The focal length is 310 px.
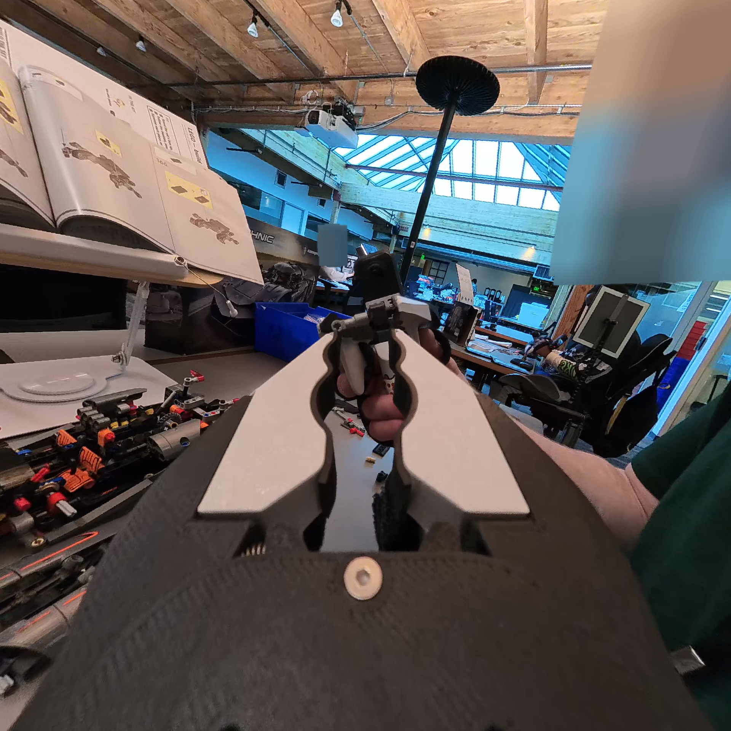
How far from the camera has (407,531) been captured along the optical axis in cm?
26.0

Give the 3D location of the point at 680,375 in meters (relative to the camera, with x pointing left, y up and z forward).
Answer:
(-3.514, -0.108, 3.417)

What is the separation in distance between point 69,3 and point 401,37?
458.2 centimetres

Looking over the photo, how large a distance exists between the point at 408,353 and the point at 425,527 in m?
0.059

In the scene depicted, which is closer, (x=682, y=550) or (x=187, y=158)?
(x=682, y=550)

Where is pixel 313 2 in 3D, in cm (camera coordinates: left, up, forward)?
(55.5, 389.8, 329.7)

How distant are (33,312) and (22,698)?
3.913 feet

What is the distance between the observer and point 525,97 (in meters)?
3.504

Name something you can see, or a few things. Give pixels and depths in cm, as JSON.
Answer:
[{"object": "half-built black-and-orange lego vehicle", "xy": [91, 447], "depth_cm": 25.4}]

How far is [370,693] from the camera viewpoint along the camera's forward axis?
0.038 m

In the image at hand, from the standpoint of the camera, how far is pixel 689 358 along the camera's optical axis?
3481 mm

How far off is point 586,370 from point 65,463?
6.543ft

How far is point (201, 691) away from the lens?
0.039m

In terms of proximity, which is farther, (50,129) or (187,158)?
(187,158)

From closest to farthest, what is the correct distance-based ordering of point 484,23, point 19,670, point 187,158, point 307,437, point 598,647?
point 598,647 < point 307,437 < point 19,670 < point 187,158 < point 484,23

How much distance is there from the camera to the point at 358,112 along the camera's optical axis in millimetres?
4411

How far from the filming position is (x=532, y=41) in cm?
269.2

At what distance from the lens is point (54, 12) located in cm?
399.6
